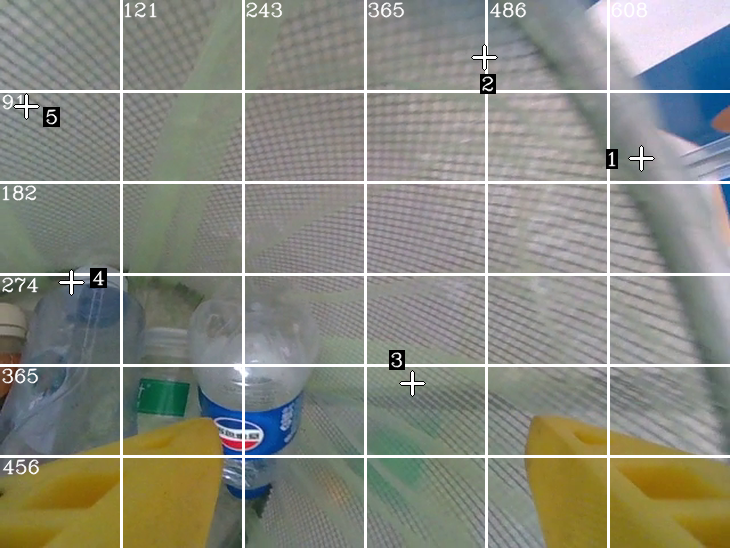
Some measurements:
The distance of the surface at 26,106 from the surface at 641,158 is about 16.1cm.
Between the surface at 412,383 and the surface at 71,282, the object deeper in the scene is the surface at 71,282.
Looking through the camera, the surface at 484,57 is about 10.6cm away.
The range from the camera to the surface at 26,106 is 12.1cm.
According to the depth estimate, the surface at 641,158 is 10.8cm from the camera.
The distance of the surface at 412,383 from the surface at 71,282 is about 19.3cm.
